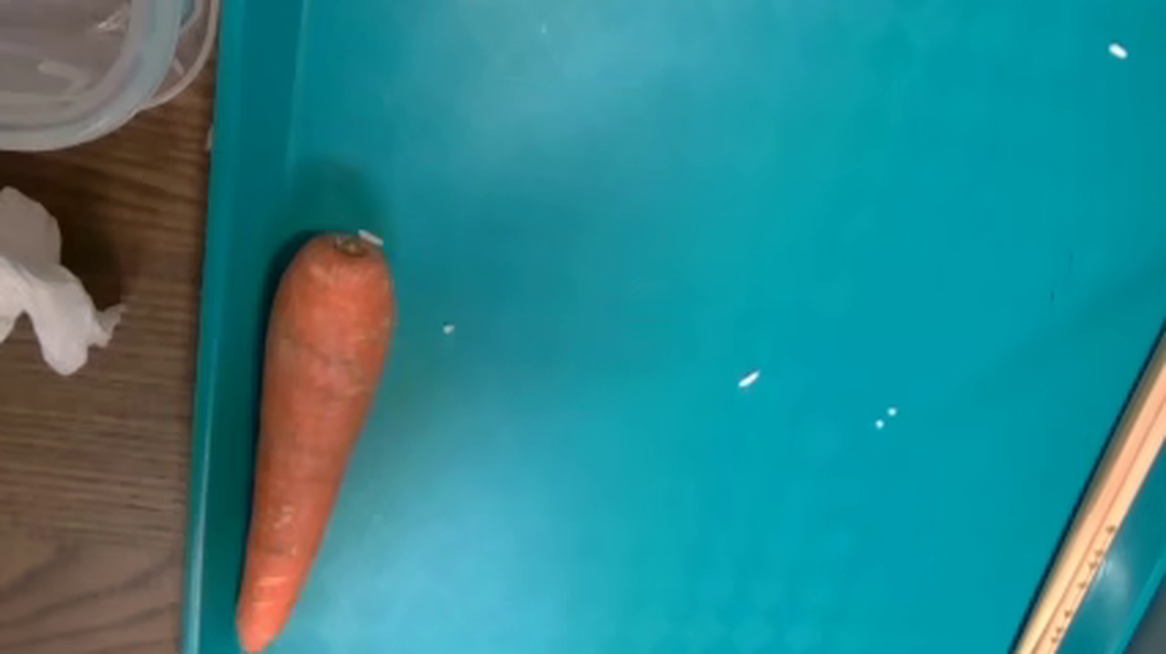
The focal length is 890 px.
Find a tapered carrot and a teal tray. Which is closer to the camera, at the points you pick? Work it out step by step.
Tapered carrot: pixel (335, 313), depth ≈ 20.7 cm
Teal tray: pixel (784, 162), depth ≈ 23.1 cm
Comparison: 20.7 < 23.1
Closer: tapered carrot
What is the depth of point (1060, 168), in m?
0.239
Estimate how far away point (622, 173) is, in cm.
22.8
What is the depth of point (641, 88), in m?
0.220
